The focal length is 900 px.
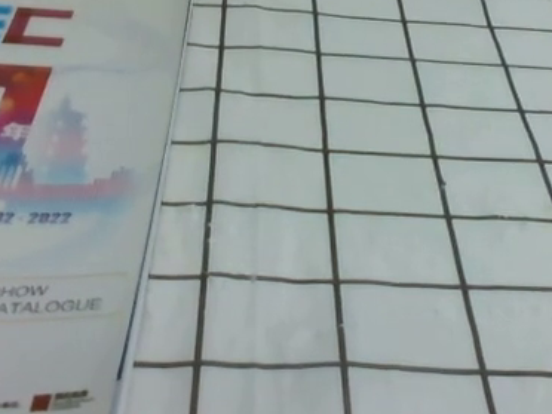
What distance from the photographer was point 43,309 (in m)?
0.301

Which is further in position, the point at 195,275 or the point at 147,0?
the point at 147,0

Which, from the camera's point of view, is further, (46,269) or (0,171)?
(0,171)

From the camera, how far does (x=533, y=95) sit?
0.440 m

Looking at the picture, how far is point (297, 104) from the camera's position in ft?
1.365

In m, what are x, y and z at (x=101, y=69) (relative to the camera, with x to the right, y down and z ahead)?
(-0.076, -0.061, 0.405)

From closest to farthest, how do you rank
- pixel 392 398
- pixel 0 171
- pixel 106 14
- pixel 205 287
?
pixel 392 398 < pixel 205 287 < pixel 0 171 < pixel 106 14

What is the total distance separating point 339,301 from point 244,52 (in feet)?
0.553

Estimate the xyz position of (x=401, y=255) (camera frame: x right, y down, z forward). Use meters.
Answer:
(0.048, 0.019, 0.346)

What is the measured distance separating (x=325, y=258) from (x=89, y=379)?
100 millimetres

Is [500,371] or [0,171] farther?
[0,171]

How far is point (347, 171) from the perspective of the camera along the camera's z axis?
1.256 ft

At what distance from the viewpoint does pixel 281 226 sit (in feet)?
1.157

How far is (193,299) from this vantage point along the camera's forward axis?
32.0cm

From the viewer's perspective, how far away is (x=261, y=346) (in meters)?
0.306

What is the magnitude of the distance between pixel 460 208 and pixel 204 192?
10.6 cm

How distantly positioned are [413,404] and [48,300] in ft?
0.408

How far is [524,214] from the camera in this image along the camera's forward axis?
1.218 ft

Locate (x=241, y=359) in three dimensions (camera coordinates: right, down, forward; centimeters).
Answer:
(-1.1, 5.1, 30.2)

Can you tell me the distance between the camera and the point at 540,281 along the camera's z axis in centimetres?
34.2

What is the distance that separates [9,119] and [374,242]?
0.155 m

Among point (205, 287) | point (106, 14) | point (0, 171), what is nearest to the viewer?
point (205, 287)

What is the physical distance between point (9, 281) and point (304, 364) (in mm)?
102
